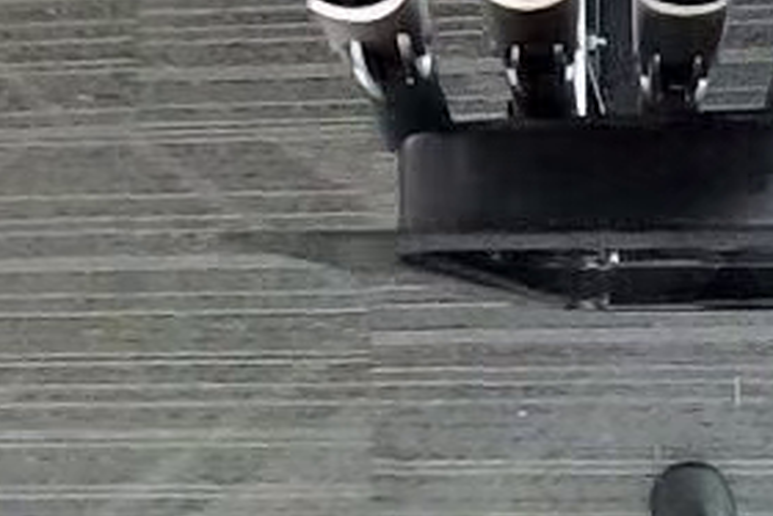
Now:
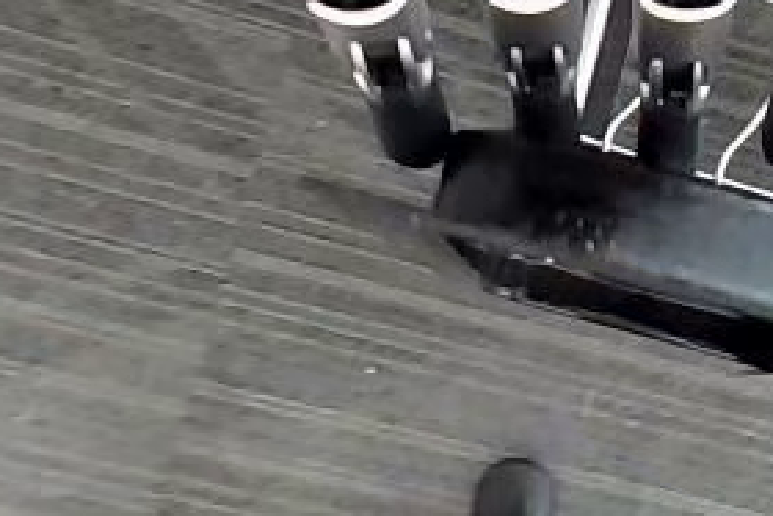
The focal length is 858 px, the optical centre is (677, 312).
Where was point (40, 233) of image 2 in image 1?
[209, 365]
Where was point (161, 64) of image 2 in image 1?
[267, 185]
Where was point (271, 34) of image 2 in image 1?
[352, 128]
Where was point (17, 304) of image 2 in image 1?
[209, 434]
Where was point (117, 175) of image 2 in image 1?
[258, 295]
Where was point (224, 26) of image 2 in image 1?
[310, 132]
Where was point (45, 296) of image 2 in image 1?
[229, 420]
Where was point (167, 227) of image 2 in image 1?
[311, 330]
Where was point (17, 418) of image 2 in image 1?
out of view
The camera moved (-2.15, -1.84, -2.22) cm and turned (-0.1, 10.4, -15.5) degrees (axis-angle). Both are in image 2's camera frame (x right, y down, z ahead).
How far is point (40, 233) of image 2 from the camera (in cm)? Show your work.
Same point in image 1: (209, 365)
Lens distortion: small
Without the rotation = (209, 365) rotated by (0.1, -10.4, 15.5) degrees = (-13, 204)
Disparity in x = -13 − 40 = -53 px
Pixels from centre = -13 − 677 = -690 px
Depth = (focal length × move right − pixels from centre × move ahead) ÷ disparity = (858 × (-2.15) − (-690) × (-2.22)) ÷ (-53) = (-1844.7 − 1531.8) ÷ (-53) = -3376.5 ÷ (-53) = 63.7 cm
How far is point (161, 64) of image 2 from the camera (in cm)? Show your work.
Same point in image 1: (267, 185)
Lens distortion: small
Without the rotation = (267, 185) rotated by (0.1, -10.4, 15.5) degrees = (114, 31)
Disparity in x = 114 − 161 = -47 px
Pixels from centre = 114 − 677 = -563 px
Depth = (focal length × move right − pixels from centre × move ahead) ÷ disparity = (858 × (-2.15) − (-563) × (-2.22)) ÷ (-47) = (-1844.7 − 1249.86) ÷ (-47) = -3094.56 ÷ (-47) = 65.8 cm
